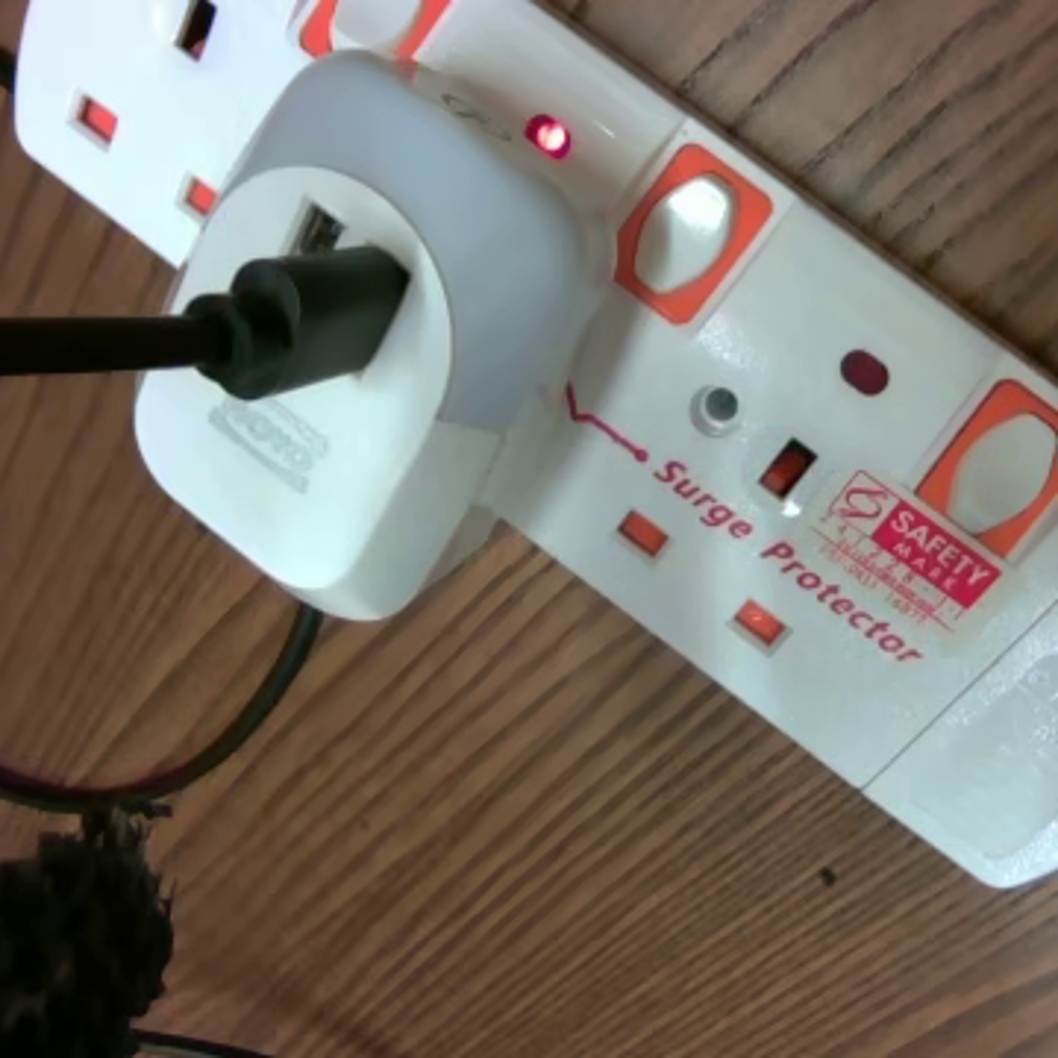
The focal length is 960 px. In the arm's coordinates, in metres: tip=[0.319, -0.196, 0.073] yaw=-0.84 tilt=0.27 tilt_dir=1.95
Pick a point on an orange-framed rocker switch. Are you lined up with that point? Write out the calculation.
Orange-framed rocker switch: at (697, 227)
Going straight down, the gripper lands at: (738, 638)
Error right in the picture ≈ -0.008 m
Error up in the picture ≈ 0.060 m
Picture right, in the arm's axes = (cos(yaw), sin(yaw)) = (cos(-0.84), sin(-0.84)) = (0.667, -0.745)
Picture up, in the arm's axes = (-sin(yaw), cos(yaw)) = (0.745, 0.667)
Move = error right * picture right + error up * picture up = -0.008 * (0.667, -0.745) + 0.060 * (0.745, 0.667) = (0.039, 0.046) m
Goal = tip + move = (0.319, -0.196) + (0.039, 0.046) = (0.358, -0.150) m
Distance to move = sqrt(0.039^2 + 0.046^2) = 0.060 m
Lined up (within 0.02 m)? 0.060 >= 0.02, so no
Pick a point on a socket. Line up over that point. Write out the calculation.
Socket: at (891, 504)
Going straight down, the gripper lands at: (738, 638)
Error right in the picture ≈ 0.021 m
Error up in the picture ≈ 0.023 m
Picture right, in the arm's axes = (cos(yaw), sin(yaw)) = (cos(-0.84), sin(-0.84)) = (0.667, -0.745)
Picture up, in the arm's axes = (-sin(yaw), cos(yaw)) = (0.745, 0.667)
Move = error right * picture right + error up * picture up = 0.021 * (0.667, -0.745) + 0.023 * (0.745, 0.667) = (0.031, 0.000) m
Goal = tip + move = (0.319, -0.196) + (0.031, 0.000) = (0.350, -0.196) m
Distance to move = sqrt(0.031^2 + 0.000^2) = 0.031 m
Lined up already (within 0.02 m)? 0.031 >= 0.02, so no
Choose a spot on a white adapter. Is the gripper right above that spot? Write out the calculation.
White adapter: at (348, 412)
Going straight down, the gripper lands at: (738, 638)
Error right in the picture ≈ -0.041 m
Error up in the picture ≈ 0.040 m
Picture right, in the arm's axes = (cos(yaw), sin(yaw)) = (cos(-0.84), sin(-0.84)) = (0.667, -0.745)
Picture up, in the arm's axes = (-sin(yaw), cos(yaw)) = (0.745, 0.667)
Move = error right * picture right + error up * picture up = -0.041 * (0.667, -0.745) + 0.040 * (0.745, 0.667) = (0.002, 0.057) m
Goal = tip + move = (0.319, -0.196) + (0.002, 0.057) = (0.321, -0.139) m
Distance to move = sqrt(0.002^2 + 0.057^2) = 0.057 m
Lined up (within 0.02 m)? 0.057 >= 0.02, so no
